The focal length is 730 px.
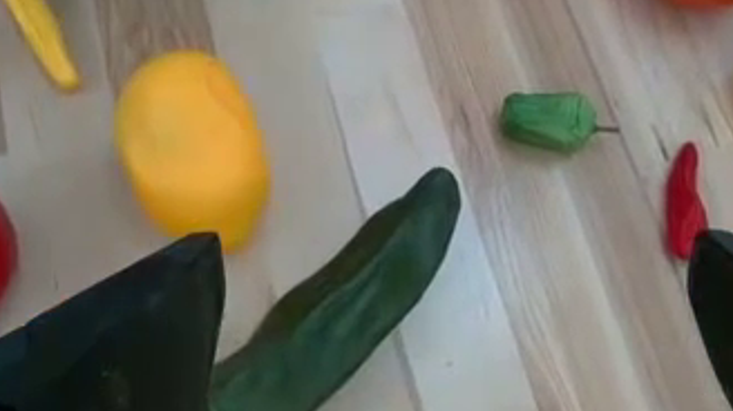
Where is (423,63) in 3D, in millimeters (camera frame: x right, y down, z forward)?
(26, -64, 321)

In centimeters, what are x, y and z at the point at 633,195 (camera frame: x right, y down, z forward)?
(11.7, -0.5, 31.4)

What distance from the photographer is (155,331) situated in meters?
0.09

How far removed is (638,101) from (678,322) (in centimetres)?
9.9

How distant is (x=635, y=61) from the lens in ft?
1.08

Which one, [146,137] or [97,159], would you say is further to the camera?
[97,159]

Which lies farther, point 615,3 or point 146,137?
point 615,3

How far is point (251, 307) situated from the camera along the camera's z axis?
29.0cm

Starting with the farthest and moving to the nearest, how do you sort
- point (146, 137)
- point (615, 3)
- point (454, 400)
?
point (615, 3) → point (454, 400) → point (146, 137)

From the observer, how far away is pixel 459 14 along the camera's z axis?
1.078ft

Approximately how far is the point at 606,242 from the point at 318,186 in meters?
0.12

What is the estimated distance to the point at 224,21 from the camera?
1.042ft

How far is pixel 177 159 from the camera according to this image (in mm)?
250

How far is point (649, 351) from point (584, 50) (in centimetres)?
13.6

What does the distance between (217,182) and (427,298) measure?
0.10 meters

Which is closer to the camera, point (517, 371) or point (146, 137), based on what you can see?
point (146, 137)

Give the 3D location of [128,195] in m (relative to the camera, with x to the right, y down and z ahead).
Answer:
(-0.096, -0.005, 0.296)

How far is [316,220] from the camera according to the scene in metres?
0.30

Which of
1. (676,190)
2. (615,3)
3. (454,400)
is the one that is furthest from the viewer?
(615,3)

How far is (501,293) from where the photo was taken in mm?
299

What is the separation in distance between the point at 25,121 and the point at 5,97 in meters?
0.01

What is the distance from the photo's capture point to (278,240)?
0.975 ft
